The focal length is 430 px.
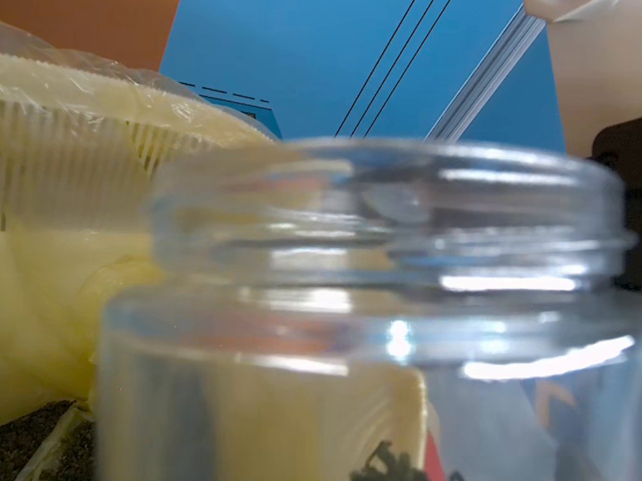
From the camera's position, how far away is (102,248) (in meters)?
0.294

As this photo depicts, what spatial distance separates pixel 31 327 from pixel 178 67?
0.352 m

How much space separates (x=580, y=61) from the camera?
139mm

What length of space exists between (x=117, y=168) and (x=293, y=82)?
430 millimetres

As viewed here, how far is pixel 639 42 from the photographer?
0.406 ft

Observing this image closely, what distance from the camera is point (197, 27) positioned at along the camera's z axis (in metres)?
0.525

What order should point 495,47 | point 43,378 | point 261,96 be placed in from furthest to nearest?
point 495,47, point 261,96, point 43,378

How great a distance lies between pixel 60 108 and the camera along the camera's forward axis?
0.232 meters

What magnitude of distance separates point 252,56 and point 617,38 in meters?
0.518

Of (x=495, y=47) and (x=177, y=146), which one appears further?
(x=495, y=47)

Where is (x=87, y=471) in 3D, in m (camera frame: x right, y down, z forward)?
(-0.179, 0.170, 0.366)

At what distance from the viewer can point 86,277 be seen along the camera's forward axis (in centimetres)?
30.2

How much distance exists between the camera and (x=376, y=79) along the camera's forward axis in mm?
715

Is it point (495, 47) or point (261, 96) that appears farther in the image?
point (495, 47)

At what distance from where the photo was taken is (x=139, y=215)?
291 mm

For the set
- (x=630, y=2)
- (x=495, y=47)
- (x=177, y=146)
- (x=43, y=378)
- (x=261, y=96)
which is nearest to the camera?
(x=630, y=2)

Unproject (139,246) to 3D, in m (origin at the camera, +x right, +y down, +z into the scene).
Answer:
(-0.118, 0.004, 0.308)

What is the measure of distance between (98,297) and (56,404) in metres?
0.131

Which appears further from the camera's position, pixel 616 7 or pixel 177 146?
pixel 177 146

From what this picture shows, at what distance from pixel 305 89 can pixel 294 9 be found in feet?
0.396

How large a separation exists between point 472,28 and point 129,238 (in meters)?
0.678

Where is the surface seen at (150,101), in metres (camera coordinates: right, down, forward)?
(-0.092, -0.073, 0.254)

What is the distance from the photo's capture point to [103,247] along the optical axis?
0.294 m
